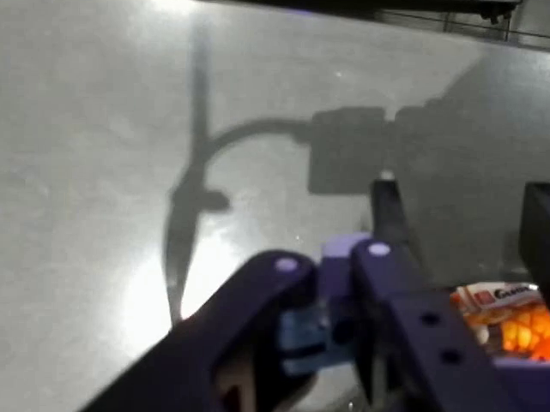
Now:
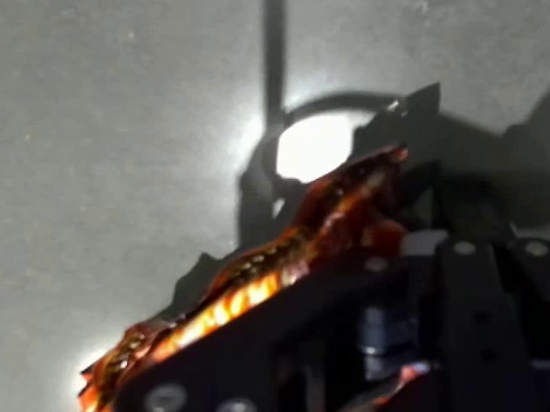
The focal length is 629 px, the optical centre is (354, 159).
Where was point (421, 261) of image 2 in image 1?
on the gripper
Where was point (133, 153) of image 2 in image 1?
out of view
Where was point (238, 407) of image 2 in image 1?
on the gripper
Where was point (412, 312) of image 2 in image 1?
on the gripper
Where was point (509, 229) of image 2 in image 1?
on the gripper
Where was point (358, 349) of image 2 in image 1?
on the gripper
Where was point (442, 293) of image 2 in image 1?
on the gripper
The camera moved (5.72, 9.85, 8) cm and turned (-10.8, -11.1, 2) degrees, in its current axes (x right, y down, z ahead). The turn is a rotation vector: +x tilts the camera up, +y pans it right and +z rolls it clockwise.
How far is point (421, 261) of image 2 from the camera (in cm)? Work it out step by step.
Same point in image 1: it moves with the camera, so can't triangulate
Estimated depth ≈ 13.0 cm
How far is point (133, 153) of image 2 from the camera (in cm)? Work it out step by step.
Same point in image 1: out of view, so can't triangulate
Estimated depth ≈ 18.7 cm
